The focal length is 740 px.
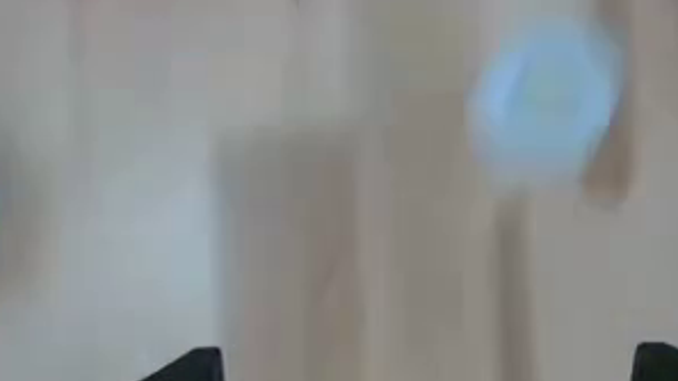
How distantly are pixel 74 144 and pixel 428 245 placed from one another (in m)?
0.121

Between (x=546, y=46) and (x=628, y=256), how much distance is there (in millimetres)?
71

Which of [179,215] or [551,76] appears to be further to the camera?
[179,215]

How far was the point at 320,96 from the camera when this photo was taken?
0.240 meters

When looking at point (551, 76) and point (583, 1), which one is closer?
point (551, 76)

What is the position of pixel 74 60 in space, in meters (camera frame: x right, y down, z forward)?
(-0.086, -0.042, 0.247)

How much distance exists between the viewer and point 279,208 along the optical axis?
24.1 cm

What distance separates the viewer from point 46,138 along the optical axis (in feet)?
0.814

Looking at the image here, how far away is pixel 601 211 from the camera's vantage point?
0.233 meters

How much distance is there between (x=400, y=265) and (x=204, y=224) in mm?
65

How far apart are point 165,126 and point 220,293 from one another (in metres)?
0.057

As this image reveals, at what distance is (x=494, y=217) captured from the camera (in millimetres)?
235

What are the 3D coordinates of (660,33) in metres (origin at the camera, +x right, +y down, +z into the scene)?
(0.100, -0.049, 0.232)

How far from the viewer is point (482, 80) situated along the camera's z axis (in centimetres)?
23.6

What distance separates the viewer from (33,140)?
0.815 ft

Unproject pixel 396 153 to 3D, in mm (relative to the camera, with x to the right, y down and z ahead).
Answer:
(18, -11, 238)

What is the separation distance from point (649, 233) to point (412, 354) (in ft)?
0.279

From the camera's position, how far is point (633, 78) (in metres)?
0.232

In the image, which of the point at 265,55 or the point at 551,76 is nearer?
the point at 551,76

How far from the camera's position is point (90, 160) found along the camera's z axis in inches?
9.72

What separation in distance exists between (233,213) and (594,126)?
11.8cm
